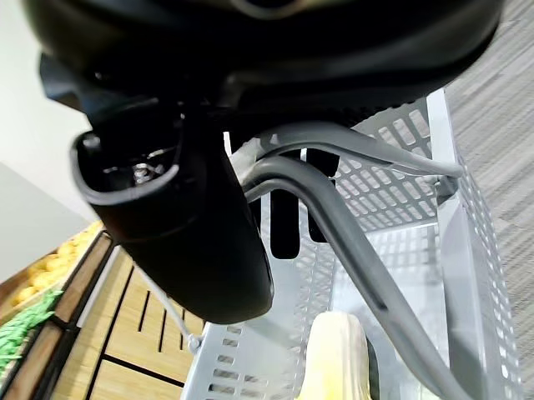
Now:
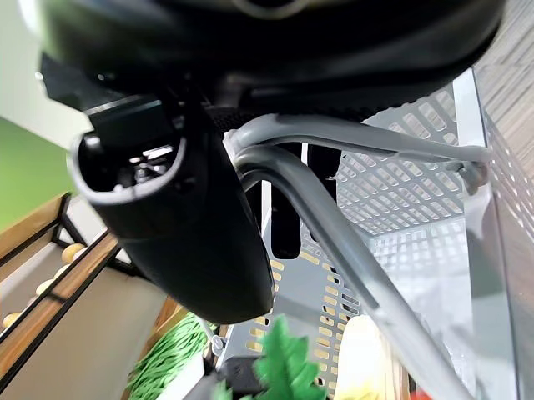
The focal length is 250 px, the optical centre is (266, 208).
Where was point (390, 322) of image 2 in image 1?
moved
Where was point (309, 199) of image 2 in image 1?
moved
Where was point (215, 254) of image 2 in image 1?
on the gripper
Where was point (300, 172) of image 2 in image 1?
moved
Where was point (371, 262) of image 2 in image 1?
moved
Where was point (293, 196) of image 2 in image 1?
moved
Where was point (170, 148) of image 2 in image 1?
moved
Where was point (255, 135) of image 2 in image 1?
moved
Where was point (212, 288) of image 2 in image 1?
on the gripper
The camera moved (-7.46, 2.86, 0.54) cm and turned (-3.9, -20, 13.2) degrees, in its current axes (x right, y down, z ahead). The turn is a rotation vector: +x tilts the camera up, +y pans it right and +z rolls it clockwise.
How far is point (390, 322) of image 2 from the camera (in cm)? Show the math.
Match in image 1: it moved, so can't triangulate
Depth ≈ 7.4 cm
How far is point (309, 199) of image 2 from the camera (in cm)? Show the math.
Match in image 1: it moved, so can't triangulate
Depth ≈ 7.4 cm
